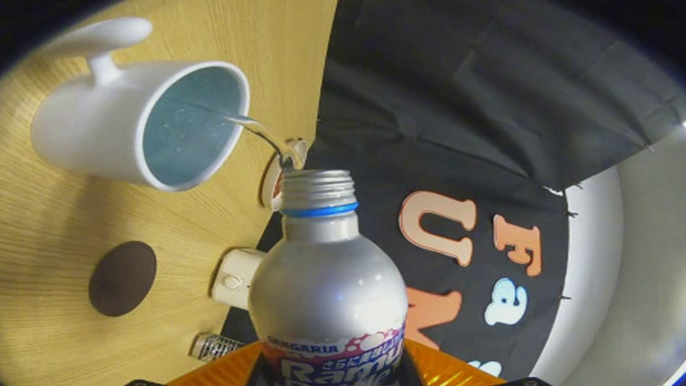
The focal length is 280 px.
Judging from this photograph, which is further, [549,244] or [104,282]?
[549,244]

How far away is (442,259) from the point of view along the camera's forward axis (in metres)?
0.877

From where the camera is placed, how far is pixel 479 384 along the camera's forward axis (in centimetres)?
7.2

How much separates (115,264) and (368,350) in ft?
0.786

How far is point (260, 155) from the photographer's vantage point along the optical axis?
499 mm

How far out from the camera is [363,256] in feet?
0.326

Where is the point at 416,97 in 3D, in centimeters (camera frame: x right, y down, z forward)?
(22.4, -34.9, 80.7)

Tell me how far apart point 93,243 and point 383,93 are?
838 mm

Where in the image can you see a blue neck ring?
[323, 212]

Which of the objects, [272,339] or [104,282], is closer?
[272,339]

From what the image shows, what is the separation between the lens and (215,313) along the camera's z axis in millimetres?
502

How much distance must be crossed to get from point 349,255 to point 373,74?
31.67 inches

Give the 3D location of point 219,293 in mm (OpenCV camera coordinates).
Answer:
(-223, 200, 435)

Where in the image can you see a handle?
(104, 35)

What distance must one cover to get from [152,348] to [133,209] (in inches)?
9.71

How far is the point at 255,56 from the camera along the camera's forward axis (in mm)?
315

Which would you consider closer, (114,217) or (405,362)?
(405,362)

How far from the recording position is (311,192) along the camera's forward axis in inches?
3.81

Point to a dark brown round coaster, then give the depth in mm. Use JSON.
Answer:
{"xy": [122, 278], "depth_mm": 197}

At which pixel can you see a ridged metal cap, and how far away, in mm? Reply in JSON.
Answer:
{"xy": [214, 345], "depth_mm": 424}

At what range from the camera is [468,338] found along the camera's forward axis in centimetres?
76.0

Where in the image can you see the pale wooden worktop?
(21, 232)
